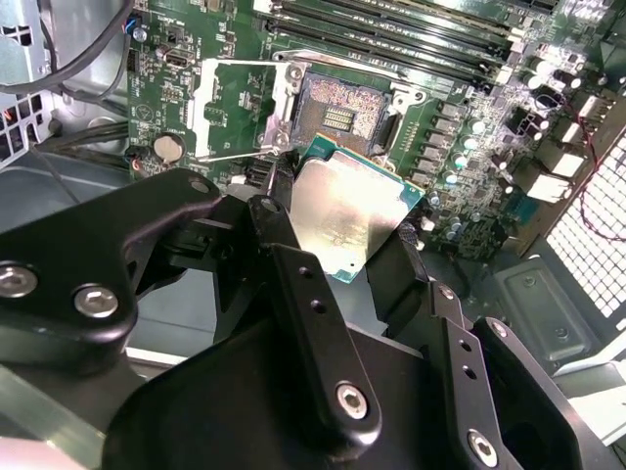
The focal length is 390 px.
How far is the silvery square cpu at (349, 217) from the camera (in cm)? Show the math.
True size ≈ 4.1 cm
Endpoints: (292, 185), (387, 238)
Size in the image = √((387 - 292)² + (238 - 185)²) = 109 px
Depth = focal length × true size / size in the image = 390 × 4.1 / 109 = 14.7 cm
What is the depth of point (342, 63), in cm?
24.4
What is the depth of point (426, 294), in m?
0.119
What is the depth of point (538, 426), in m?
0.091
